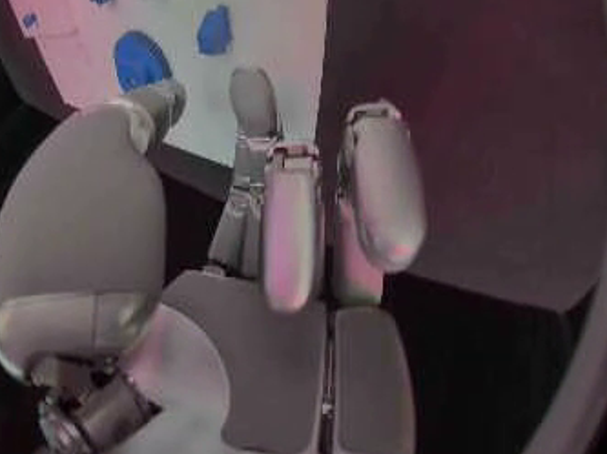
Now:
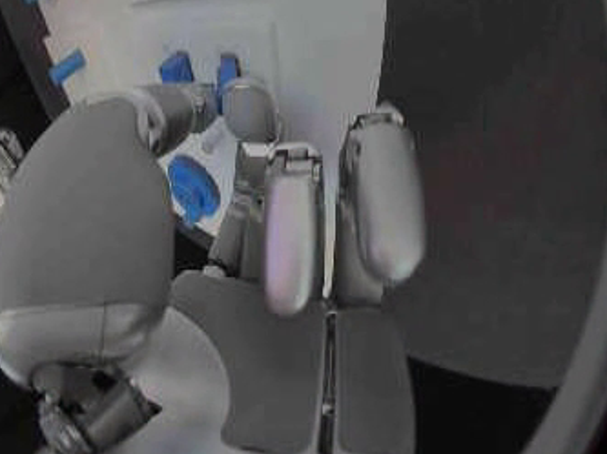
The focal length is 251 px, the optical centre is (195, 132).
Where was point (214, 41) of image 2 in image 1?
out of view
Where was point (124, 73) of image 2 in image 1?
out of view
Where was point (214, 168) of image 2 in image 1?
[159, 33]
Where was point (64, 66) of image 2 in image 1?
out of view
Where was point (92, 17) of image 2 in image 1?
out of view
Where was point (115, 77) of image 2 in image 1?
out of view
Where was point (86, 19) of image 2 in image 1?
out of view
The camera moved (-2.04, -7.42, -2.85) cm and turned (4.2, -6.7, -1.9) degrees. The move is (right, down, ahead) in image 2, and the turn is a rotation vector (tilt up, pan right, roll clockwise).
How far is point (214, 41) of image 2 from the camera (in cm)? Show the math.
In image 1: out of view, so can't triangulate
Depth ~ 13.8 cm
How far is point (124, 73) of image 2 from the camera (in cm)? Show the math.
In image 1: out of view, so can't triangulate
Depth ~ 23.0 cm
